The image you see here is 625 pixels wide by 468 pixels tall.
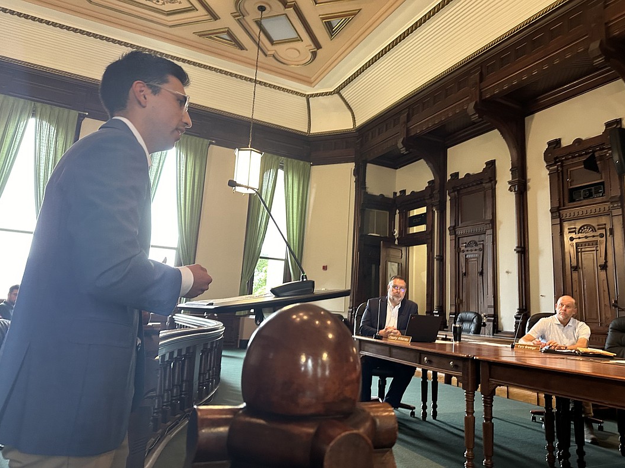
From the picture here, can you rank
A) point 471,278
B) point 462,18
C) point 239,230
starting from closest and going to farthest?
1. point 462,18
2. point 471,278
3. point 239,230

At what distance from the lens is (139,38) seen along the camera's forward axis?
6916mm

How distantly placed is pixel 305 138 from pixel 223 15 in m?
3.15

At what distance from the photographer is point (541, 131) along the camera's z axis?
5.95 m

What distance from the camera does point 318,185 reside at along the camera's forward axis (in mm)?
8749

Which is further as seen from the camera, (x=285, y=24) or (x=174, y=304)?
(x=285, y=24)

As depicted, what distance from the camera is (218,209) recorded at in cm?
803

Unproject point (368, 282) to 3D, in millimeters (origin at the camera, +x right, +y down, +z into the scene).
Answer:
(1053, 923, 8053)

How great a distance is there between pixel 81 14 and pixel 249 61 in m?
2.56

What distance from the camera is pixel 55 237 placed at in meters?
0.79

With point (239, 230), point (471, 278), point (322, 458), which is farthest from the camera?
point (239, 230)

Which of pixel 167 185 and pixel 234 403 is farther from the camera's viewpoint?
pixel 167 185

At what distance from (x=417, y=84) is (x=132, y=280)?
6772mm

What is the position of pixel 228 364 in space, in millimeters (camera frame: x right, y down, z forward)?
(-1196, 1864, 6132)

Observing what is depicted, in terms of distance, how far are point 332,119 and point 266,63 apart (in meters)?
1.86

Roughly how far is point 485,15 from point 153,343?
566 cm

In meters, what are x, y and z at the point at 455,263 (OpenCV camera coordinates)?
(2.32, 0.49, 6.90)

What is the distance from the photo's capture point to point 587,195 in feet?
17.4

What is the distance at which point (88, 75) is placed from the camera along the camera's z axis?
730 centimetres

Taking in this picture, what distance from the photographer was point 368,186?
27.6ft

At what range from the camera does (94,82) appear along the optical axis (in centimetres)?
734

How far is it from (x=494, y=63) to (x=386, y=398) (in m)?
4.44

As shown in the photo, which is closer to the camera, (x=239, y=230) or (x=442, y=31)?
(x=442, y=31)
